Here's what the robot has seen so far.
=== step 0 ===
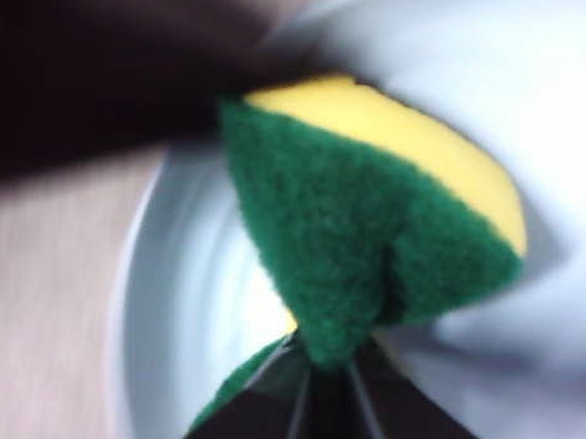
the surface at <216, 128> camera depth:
7.0 inches
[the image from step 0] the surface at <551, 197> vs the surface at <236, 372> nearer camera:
The surface at <236, 372>
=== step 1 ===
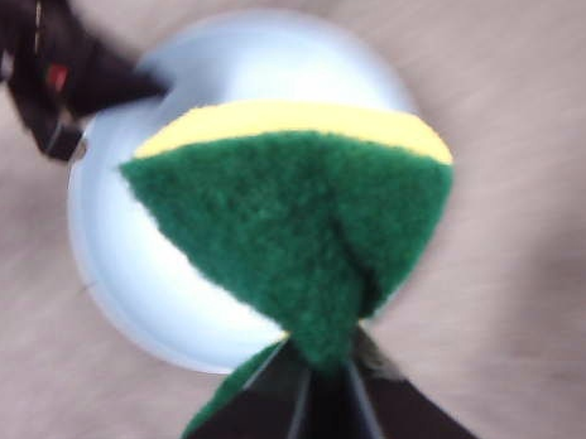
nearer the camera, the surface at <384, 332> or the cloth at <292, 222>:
The cloth at <292, 222>
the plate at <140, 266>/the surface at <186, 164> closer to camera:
The surface at <186, 164>
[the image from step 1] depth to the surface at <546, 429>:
11.4 inches
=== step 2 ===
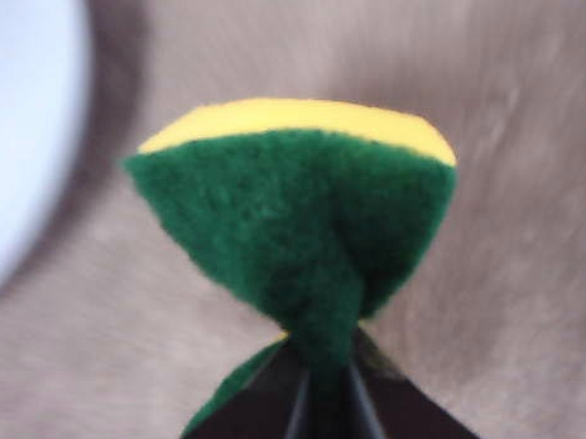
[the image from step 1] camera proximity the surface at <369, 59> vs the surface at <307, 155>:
The surface at <307, 155>
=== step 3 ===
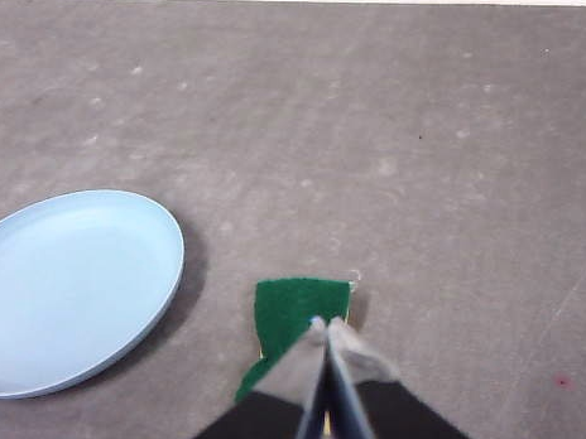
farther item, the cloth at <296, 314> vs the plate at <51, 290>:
The plate
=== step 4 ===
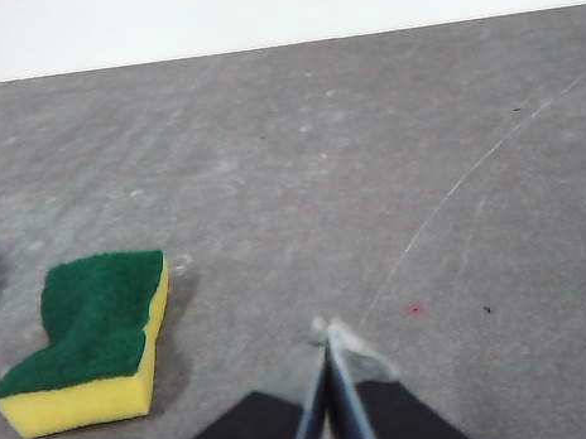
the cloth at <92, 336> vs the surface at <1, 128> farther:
The surface at <1, 128>
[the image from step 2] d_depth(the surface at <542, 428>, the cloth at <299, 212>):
2.8 inches
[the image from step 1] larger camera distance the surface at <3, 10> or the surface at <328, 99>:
The surface at <328, 99>
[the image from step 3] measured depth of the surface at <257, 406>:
3.5 inches
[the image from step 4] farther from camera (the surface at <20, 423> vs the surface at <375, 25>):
The surface at <375, 25>
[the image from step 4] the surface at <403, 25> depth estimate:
29.5 inches
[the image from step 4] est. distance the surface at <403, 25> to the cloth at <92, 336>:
24.0 inches
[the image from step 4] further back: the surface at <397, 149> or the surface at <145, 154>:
The surface at <145, 154>
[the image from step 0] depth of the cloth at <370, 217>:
5.4 inches
